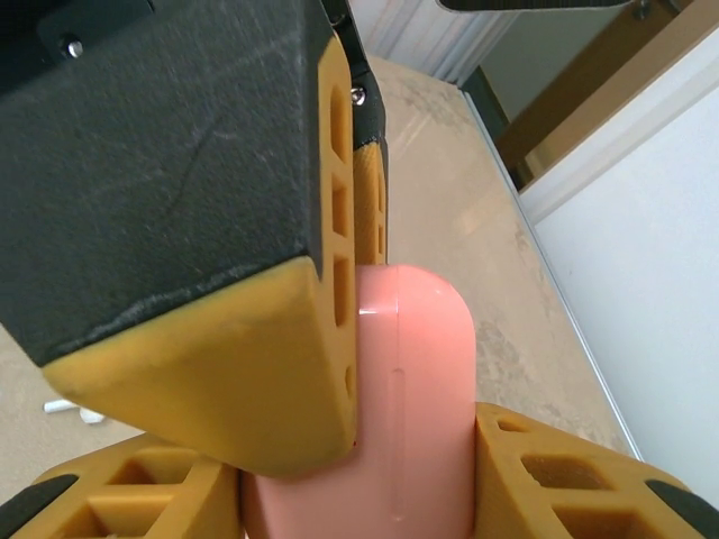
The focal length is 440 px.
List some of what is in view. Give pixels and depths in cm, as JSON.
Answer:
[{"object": "case", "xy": [410, 382], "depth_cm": 7.6}]

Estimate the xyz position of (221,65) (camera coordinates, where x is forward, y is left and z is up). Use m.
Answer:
(0.055, 0.017, 0.025)

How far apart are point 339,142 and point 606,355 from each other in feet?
2.18

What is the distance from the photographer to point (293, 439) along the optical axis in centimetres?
7.1

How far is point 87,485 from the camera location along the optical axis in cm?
6.2

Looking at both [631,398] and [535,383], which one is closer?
[535,383]

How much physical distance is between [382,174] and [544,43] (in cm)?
298.2

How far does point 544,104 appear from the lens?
5.002ft

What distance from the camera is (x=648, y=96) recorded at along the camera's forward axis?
23.35 inches

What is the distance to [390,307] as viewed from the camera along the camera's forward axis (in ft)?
0.25

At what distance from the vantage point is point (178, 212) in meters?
0.06

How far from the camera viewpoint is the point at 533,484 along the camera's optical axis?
62mm

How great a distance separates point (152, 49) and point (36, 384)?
28.1 centimetres

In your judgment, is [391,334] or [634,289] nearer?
[391,334]

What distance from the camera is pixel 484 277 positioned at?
1.718ft

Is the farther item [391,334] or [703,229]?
[703,229]

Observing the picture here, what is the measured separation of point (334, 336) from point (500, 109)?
3.15 meters

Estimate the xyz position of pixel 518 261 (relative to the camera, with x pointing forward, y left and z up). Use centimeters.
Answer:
(57.7, -21.1, 0.7)
